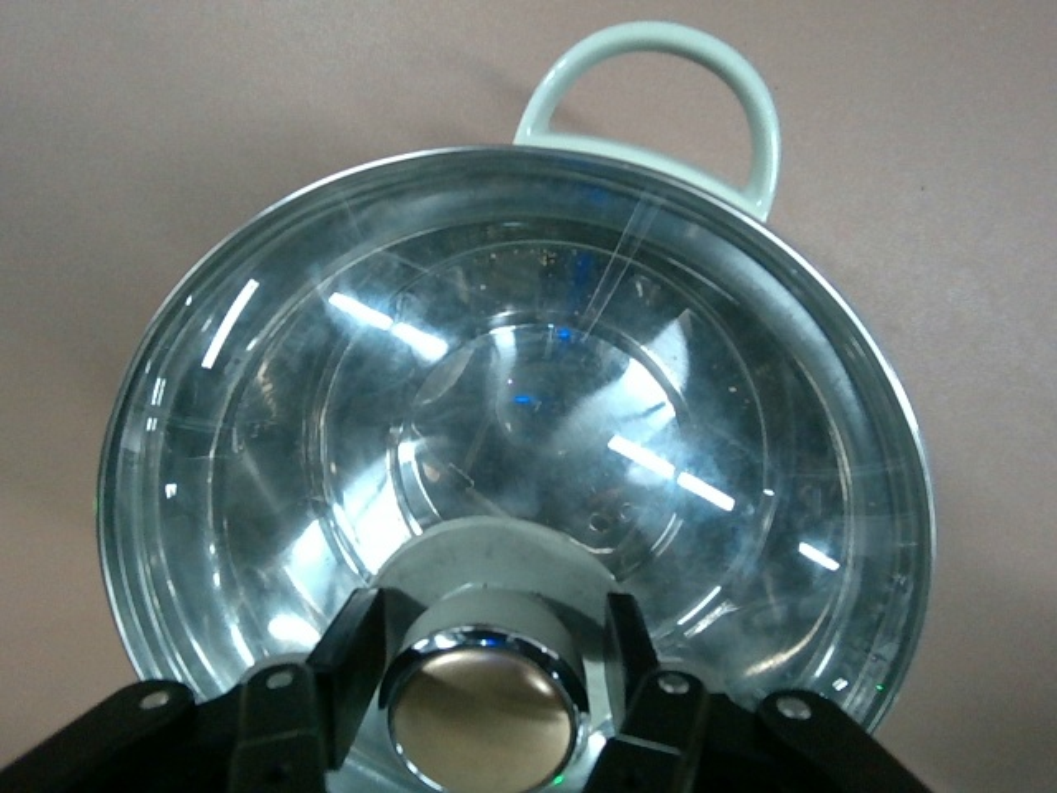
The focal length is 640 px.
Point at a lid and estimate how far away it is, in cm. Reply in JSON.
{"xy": [555, 339], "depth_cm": 24.6}
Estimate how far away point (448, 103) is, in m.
0.279
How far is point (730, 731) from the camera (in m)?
0.109
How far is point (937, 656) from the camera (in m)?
0.324
